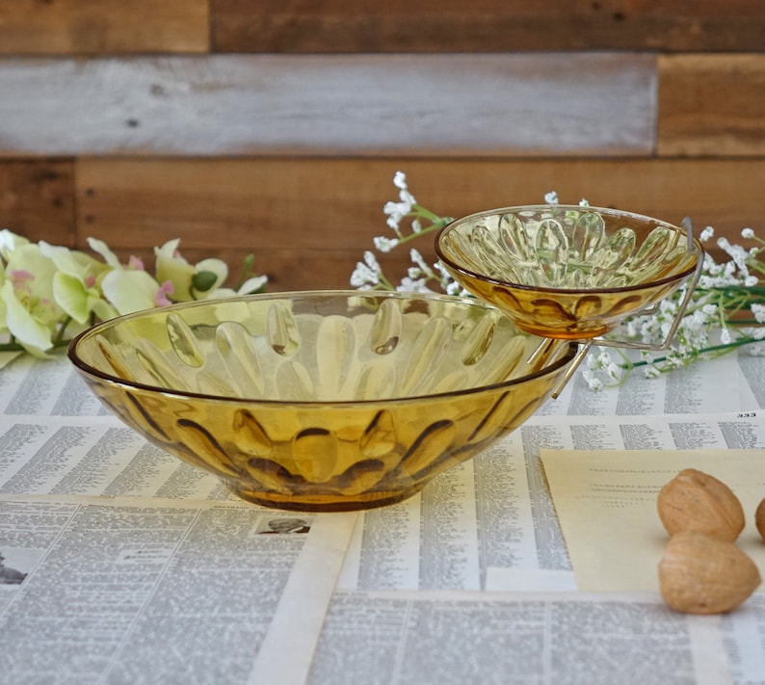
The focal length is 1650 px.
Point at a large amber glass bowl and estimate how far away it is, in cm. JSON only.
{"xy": [323, 387], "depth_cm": 95.0}
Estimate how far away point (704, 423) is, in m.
0.986
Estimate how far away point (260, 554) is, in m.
0.801
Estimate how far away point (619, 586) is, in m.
0.764
